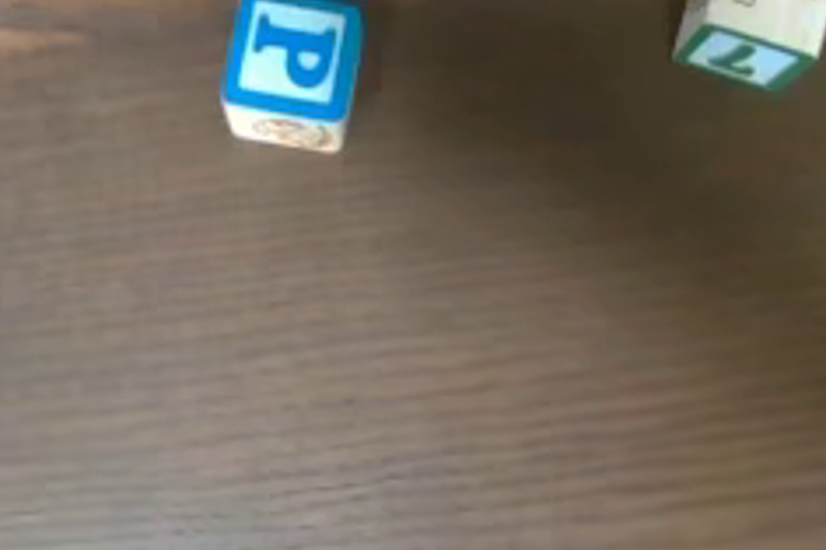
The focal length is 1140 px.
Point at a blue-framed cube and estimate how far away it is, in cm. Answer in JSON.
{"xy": [299, 36], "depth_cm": 27.5}
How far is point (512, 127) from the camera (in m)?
0.31
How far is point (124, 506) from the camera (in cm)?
29.5
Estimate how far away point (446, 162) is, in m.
0.31
